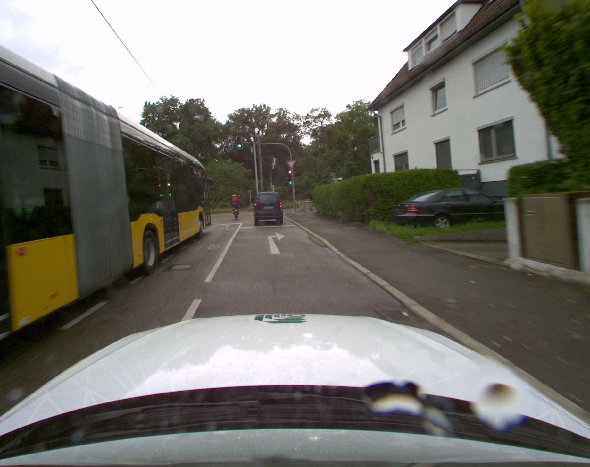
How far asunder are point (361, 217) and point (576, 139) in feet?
28.4

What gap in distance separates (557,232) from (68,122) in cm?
727

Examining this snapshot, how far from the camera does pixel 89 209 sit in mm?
4401

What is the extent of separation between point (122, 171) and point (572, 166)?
25.5 feet

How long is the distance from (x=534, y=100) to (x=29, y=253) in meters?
7.73

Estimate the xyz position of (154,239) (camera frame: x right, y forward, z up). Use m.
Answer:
(-3.27, 7.07, -0.12)

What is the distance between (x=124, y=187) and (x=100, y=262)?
1451 millimetres

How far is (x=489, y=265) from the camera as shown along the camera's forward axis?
6244 millimetres

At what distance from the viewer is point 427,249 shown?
8269 millimetres

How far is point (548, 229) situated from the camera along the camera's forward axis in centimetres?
506

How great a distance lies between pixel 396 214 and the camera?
1088 centimetres

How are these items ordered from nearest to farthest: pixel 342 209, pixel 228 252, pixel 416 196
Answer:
pixel 228 252, pixel 416 196, pixel 342 209

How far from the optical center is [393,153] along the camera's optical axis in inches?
800

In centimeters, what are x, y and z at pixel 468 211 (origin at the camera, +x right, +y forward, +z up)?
(559, 1044, 76)

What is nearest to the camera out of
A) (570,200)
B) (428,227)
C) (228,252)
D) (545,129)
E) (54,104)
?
(54,104)

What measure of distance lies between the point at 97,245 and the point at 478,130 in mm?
14505

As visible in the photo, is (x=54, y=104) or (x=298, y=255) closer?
(x=54, y=104)

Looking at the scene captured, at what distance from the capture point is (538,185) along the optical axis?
18.6 feet

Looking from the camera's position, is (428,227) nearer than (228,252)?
No

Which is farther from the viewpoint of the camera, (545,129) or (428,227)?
(428,227)

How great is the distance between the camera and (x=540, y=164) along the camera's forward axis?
5708mm

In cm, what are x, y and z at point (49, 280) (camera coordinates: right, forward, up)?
(-287, 355, -54)

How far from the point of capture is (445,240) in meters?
9.62
